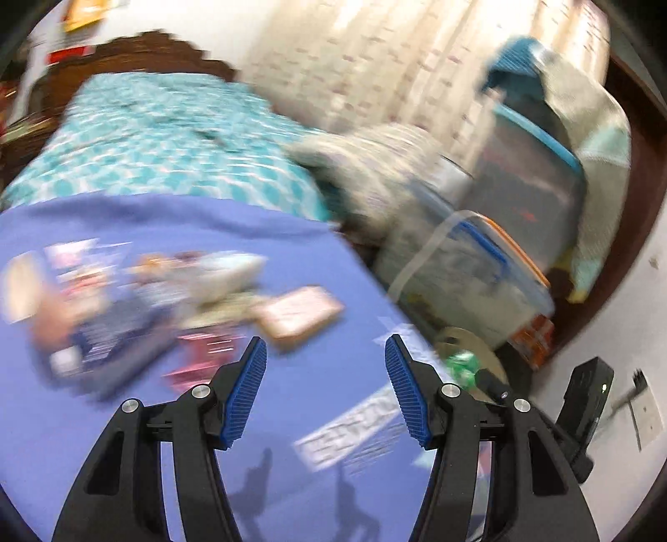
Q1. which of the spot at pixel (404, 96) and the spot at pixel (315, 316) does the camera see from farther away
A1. spot at pixel (404, 96)

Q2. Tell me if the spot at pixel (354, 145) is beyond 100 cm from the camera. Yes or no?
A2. No

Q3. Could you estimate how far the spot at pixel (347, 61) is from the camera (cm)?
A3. 111.0

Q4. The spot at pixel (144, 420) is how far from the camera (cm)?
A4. 5.6

